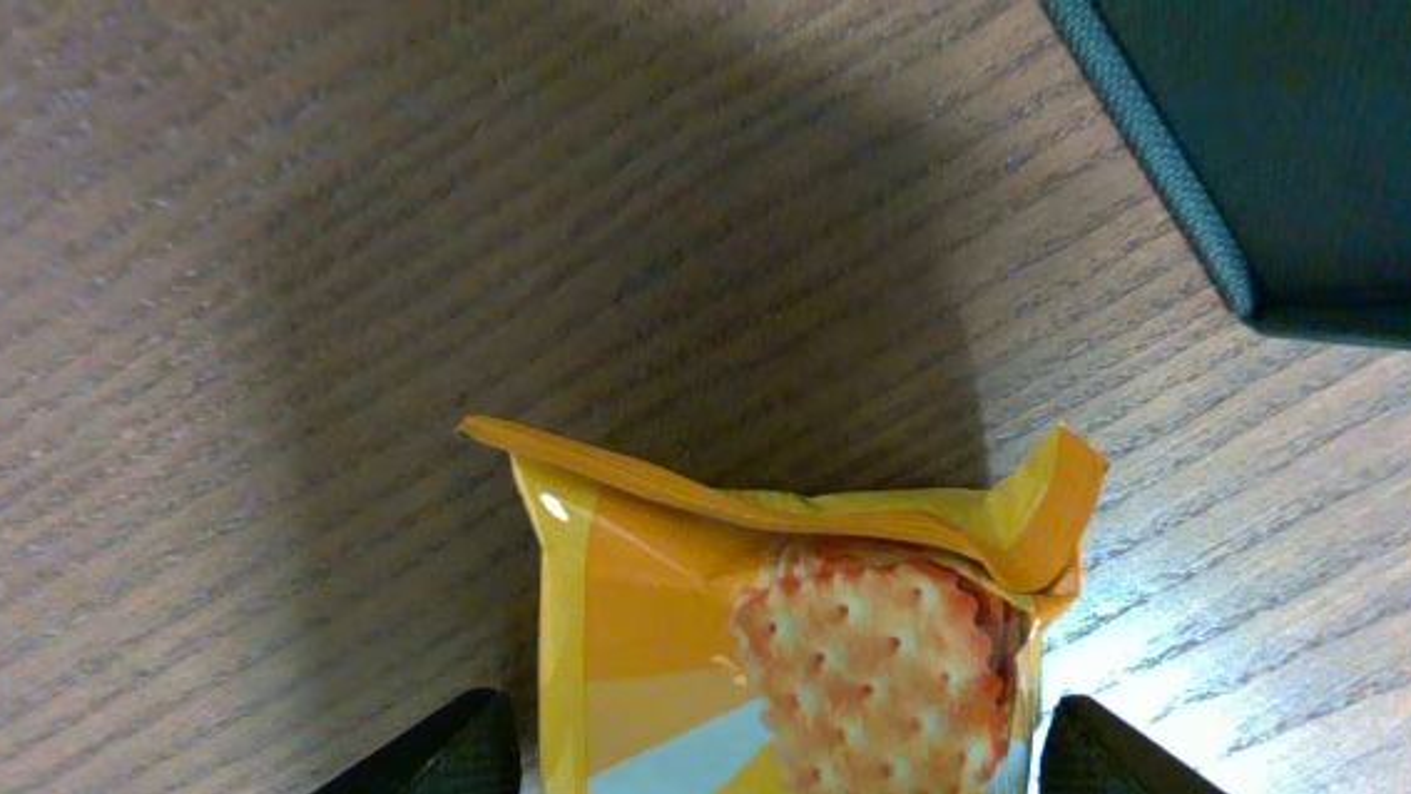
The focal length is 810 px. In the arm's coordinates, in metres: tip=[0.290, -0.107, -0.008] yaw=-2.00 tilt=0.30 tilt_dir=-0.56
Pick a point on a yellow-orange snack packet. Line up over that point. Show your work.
Yellow-orange snack packet: pixel (795, 635)
Going straight down, the gripper lands at: (765, 734)
Error right in the image ≈ 0.002 m
Error up in the image ≈ 0.020 m
Image right, in the arm's axes = (cos(yaw), sin(yaw)) = (cos(-2.00), sin(-2.00)) = (-0.416, -0.909)
Image up, in the arm's axes = (-sin(yaw), cos(yaw)) = (0.909, -0.416)
Move = error right × image right + error up × image up = 0.002 × (-0.416, -0.909) + 0.020 × (0.909, -0.416) = (0.017, -0.010) m
New position = tip + move = (0.290, -0.107) + (0.017, -0.010) = (0.307, -0.117) m
Distance to move = √(0.017² + (-0.010)²) = 0.01972 m
Lined up before moving (within 0.02 m)? 0.01972 < 0.02, so yes
